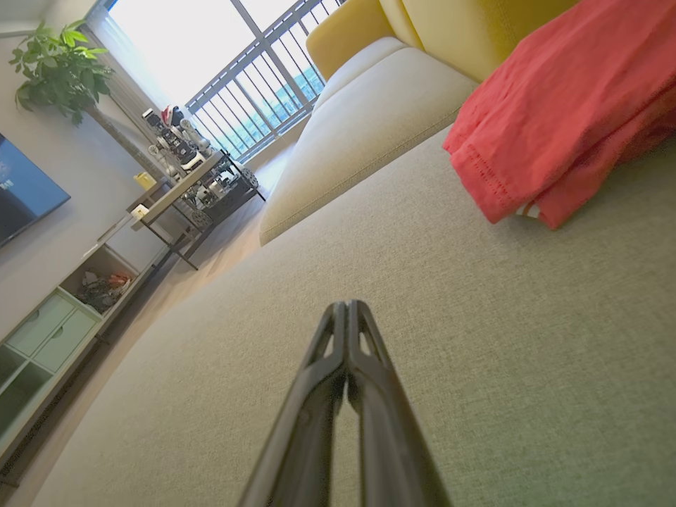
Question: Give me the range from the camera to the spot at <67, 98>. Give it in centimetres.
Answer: 301.2 centimetres from the camera.

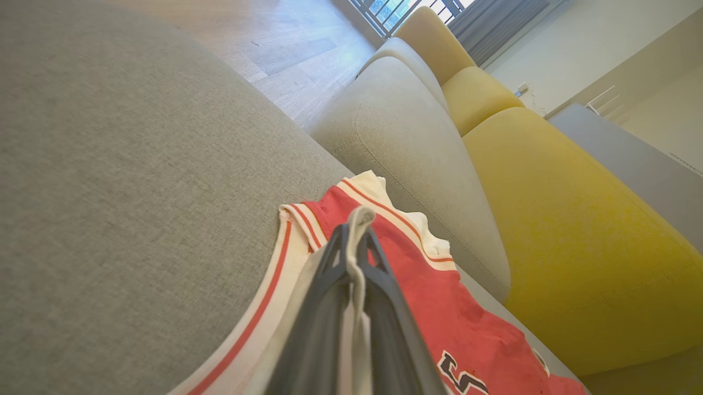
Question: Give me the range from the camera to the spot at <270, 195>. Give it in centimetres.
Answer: 18.2 centimetres from the camera.

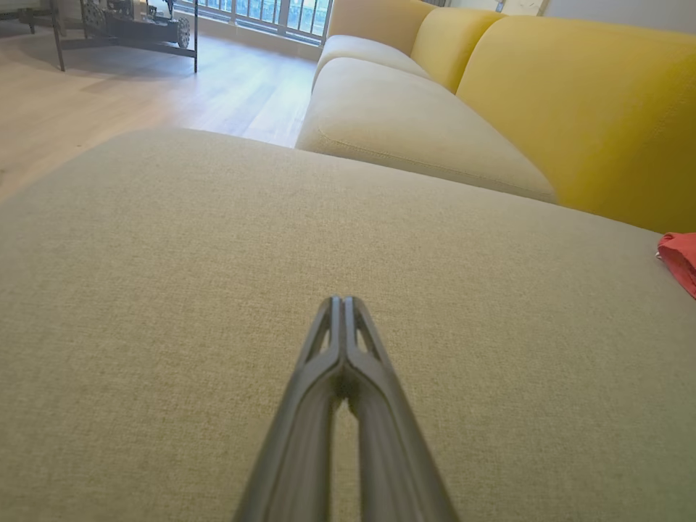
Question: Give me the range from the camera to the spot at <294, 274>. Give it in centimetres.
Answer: 26.1 centimetres from the camera.

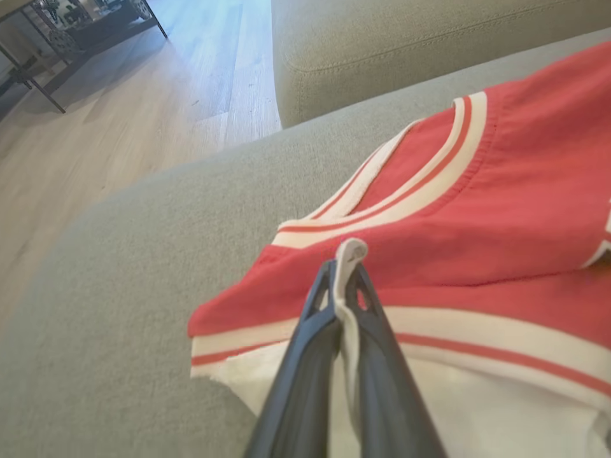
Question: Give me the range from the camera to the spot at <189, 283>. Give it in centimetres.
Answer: 18.6 centimetres from the camera.

